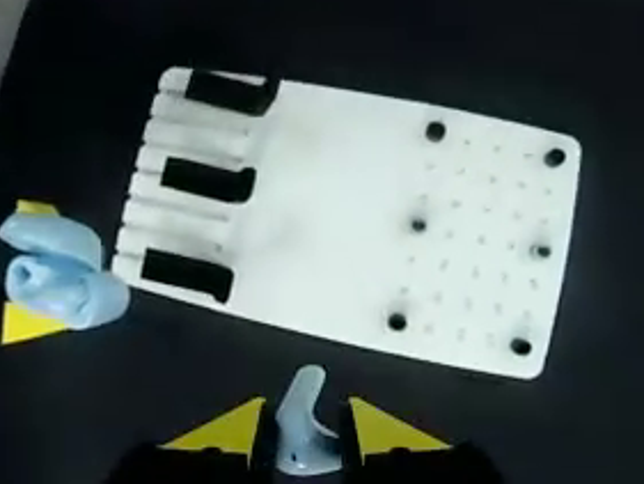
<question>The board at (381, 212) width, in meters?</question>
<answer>Something like 0.158 m.</answer>
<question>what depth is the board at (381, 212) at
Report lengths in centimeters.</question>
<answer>Roughly 29.9 cm.</answer>
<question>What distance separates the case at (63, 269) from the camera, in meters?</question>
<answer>The case at (63, 269) sits about 0.168 m away.</answer>
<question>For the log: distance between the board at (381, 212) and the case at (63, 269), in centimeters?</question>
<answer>The distance is about 19.1 cm.</answer>
